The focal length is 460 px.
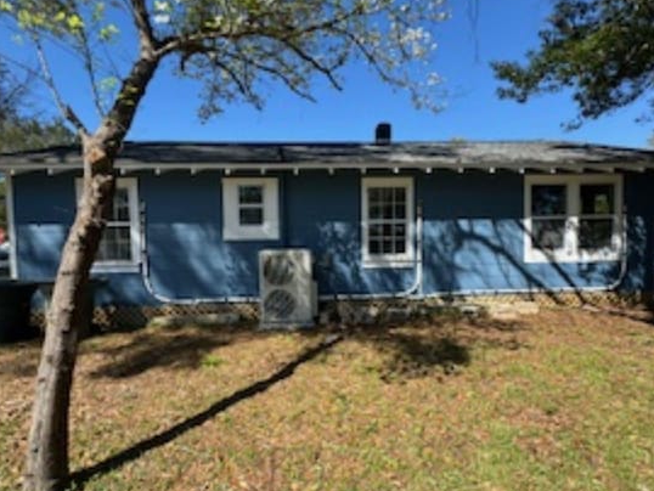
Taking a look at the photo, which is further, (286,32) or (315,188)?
(315,188)

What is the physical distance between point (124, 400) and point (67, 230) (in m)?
4.29

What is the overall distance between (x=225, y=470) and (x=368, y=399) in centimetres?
172

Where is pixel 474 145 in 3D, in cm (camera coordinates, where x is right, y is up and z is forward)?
(346, 234, 1087)

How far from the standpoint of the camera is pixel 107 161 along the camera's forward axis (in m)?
3.22

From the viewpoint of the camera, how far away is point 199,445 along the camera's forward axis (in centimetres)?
382

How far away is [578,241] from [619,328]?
84.5 inches

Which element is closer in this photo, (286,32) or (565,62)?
(286,32)

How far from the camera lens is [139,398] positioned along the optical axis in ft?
15.6

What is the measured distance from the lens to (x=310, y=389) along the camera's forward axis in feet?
16.1

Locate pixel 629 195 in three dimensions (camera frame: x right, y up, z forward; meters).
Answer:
(5.73, 0.95, 8.76)

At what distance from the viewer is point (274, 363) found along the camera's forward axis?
5739 mm

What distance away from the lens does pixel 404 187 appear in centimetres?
850

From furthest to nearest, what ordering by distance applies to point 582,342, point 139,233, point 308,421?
1. point 139,233
2. point 582,342
3. point 308,421

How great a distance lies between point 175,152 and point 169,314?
3034mm

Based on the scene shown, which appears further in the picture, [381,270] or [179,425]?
[381,270]

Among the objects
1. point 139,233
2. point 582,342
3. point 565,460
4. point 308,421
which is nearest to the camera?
point 565,460

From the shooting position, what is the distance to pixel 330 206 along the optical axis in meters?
8.31

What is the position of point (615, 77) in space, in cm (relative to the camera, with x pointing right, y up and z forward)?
(539, 314, 871)

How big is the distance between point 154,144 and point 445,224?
6304 millimetres

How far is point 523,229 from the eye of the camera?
8.66m

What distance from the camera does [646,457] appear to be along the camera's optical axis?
3.59 metres

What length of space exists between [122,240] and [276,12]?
525 centimetres
